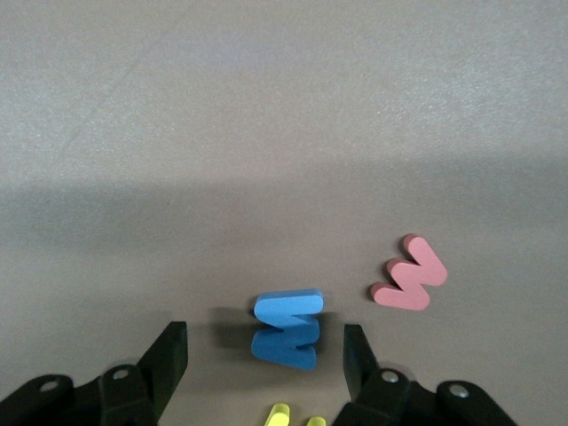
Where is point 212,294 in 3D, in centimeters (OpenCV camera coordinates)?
(-3.6, 3.7, 16.5)

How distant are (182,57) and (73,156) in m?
0.067

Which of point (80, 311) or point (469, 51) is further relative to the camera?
point (80, 311)

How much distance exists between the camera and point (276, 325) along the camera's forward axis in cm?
16.0

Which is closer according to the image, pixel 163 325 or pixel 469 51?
pixel 469 51

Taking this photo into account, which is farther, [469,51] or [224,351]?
[224,351]

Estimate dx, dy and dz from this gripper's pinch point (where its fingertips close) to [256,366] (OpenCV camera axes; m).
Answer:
(-0.005, 0.013, 0.008)

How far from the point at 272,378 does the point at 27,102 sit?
172mm

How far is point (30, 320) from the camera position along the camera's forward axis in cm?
16.8

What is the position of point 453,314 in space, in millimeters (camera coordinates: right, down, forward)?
(81, 48, 167)

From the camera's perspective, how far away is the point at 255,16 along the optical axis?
0.472 ft

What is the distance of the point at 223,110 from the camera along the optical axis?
15.1 centimetres

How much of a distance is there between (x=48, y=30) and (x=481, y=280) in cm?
22.4

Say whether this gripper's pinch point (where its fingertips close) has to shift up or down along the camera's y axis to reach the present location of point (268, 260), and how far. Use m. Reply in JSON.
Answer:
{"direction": "up", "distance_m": 0.042}

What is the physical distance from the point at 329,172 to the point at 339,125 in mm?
21

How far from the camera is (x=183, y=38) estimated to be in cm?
14.5

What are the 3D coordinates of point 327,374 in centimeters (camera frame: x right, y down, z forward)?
(2.0, 7.9, 17.3)

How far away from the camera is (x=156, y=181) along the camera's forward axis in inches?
6.14

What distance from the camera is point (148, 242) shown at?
161 millimetres

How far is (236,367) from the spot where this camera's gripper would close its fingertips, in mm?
22

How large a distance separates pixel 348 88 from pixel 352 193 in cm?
4.6

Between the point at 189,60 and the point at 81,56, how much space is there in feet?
0.153

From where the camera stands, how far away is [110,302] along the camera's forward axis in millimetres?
166

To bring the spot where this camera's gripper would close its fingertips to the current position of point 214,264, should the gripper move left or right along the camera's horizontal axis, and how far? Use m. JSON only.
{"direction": "left", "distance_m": 0.024}

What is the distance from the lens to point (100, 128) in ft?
0.498
